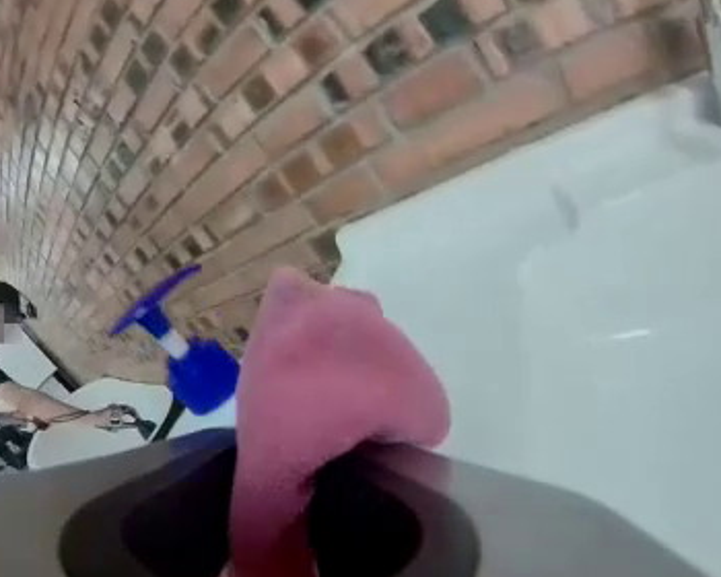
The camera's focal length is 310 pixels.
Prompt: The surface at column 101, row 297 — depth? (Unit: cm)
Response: About 88.1 centimetres.

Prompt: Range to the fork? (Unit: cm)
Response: Not found.

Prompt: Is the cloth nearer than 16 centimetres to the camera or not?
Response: Yes.

